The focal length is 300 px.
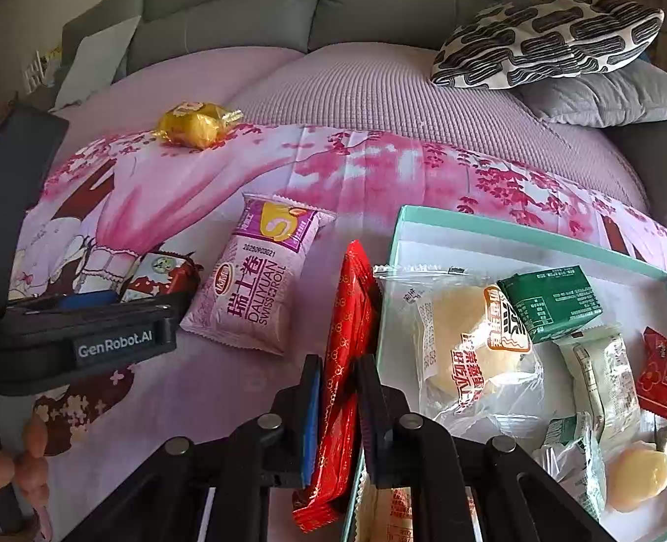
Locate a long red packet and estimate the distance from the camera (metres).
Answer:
(351,301), 0.123 metres

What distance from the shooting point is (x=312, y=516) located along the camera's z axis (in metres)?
0.088

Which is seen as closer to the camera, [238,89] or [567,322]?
[567,322]

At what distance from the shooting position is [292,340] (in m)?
0.167

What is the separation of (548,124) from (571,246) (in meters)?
0.289

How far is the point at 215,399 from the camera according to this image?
0.485 ft

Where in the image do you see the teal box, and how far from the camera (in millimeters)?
(530, 239), 182 millimeters

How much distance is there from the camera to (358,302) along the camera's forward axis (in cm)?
12.8

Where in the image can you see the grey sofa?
(282,10)

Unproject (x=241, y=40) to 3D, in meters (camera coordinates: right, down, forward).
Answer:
(-0.280, -0.711, 0.702)

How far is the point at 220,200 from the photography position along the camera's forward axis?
0.243 meters

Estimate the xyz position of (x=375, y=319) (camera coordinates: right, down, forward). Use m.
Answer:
(0.020, 0.023, 0.143)

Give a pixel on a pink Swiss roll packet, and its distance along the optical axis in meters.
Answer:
(262,286), 0.159 meters

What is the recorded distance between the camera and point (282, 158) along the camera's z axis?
0.899 ft

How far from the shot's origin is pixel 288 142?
0.293 m

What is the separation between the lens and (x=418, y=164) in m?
0.260

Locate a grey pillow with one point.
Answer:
[627,94]

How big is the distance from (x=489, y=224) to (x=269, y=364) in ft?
0.541

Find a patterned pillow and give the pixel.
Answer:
(548, 39)

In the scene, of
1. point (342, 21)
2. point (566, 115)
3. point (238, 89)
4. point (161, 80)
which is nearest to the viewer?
point (566, 115)

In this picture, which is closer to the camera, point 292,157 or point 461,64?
point 292,157

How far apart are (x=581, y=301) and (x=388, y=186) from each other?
0.172 m

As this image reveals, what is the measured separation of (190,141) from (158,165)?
45 mm
